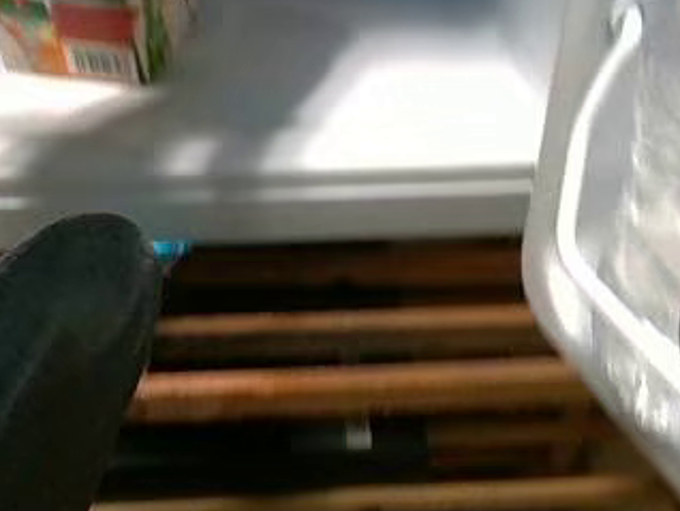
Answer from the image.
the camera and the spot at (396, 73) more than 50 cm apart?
nope
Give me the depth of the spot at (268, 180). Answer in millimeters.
about 328 mm
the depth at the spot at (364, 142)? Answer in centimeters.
about 32.3 cm
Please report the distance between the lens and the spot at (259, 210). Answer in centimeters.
about 33.5 cm
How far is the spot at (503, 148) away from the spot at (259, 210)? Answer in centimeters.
about 9.6 cm
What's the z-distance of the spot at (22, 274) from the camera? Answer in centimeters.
about 7.9 cm
